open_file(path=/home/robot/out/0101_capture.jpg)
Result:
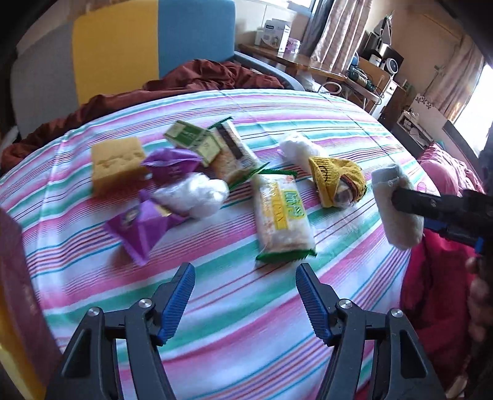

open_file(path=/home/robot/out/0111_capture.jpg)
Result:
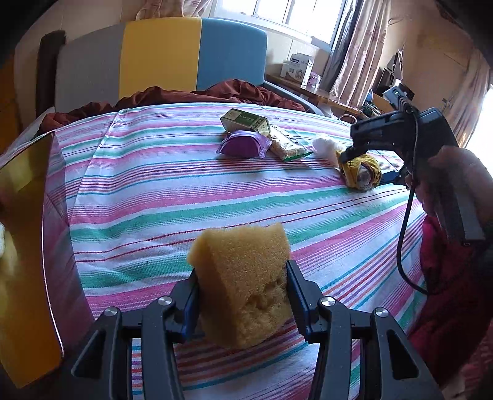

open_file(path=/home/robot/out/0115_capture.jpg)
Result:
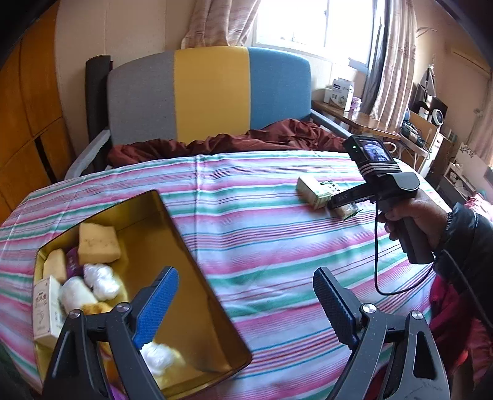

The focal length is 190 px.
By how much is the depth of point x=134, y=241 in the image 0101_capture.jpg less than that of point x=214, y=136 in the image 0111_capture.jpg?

14.2 centimeters

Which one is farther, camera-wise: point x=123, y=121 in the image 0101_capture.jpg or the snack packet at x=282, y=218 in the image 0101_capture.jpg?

point x=123, y=121 in the image 0101_capture.jpg

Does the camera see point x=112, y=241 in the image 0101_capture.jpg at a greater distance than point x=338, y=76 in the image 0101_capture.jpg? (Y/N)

N

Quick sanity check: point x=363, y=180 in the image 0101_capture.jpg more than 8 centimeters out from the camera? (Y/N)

Y

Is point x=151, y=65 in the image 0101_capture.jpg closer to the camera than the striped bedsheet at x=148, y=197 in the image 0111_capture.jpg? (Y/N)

N

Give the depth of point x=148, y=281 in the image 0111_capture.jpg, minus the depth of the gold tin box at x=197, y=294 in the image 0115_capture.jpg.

-10.5 centimeters

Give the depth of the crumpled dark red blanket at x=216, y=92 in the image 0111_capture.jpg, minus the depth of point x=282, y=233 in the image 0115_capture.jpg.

20.1 centimeters

